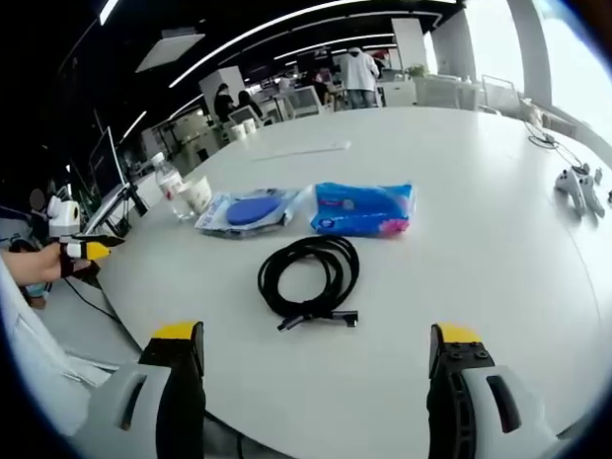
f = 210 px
camera-nearest of the surface at 209,268 and the surface at 191,314: The surface at 191,314.
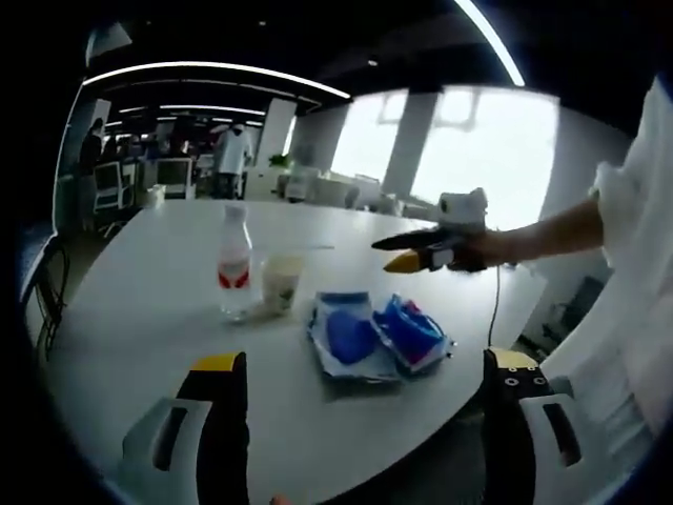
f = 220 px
camera-nearest of the surface at 476,163 and the surface at 207,326: The surface at 207,326.
